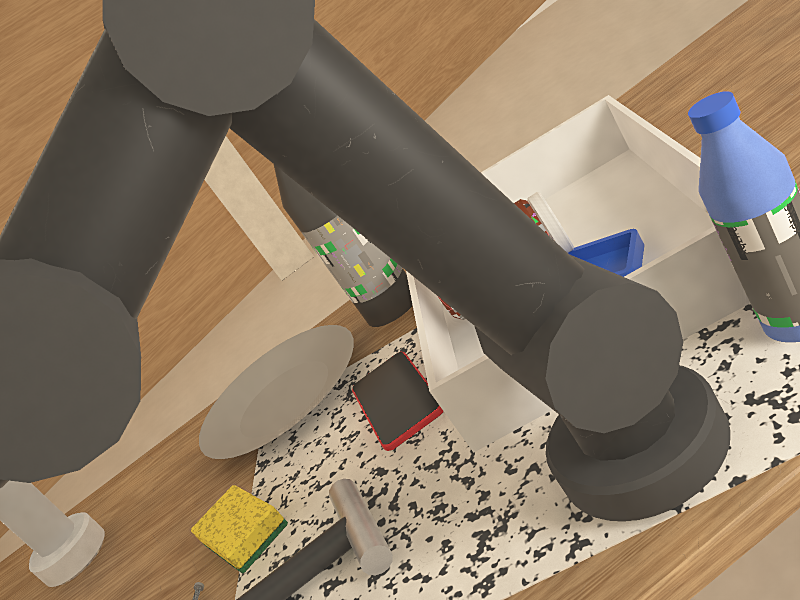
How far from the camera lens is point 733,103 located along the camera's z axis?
53.2cm

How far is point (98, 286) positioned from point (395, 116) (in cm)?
17.6

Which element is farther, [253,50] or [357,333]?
[357,333]

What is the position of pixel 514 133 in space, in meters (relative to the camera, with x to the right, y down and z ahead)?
(0.533, -0.776, 3.813)

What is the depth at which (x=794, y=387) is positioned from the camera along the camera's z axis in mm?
567

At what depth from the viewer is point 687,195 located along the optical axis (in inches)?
33.04

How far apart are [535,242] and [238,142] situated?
12.411 ft

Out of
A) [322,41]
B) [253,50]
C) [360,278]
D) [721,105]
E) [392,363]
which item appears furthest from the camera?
[360,278]

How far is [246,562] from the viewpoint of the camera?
0.753 metres

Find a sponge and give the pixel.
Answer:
(239, 528)

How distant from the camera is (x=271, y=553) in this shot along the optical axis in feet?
2.473

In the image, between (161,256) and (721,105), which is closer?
(161,256)

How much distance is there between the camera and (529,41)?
497.1 centimetres

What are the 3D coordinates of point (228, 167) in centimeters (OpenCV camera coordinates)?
(-78.5, -60.6, 374.7)

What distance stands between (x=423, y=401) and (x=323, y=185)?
1.303 ft

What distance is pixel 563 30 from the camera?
4.747 meters

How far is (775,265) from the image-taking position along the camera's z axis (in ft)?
1.859

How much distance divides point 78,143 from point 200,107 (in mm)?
58

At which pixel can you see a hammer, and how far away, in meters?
(330,547), 0.679 meters
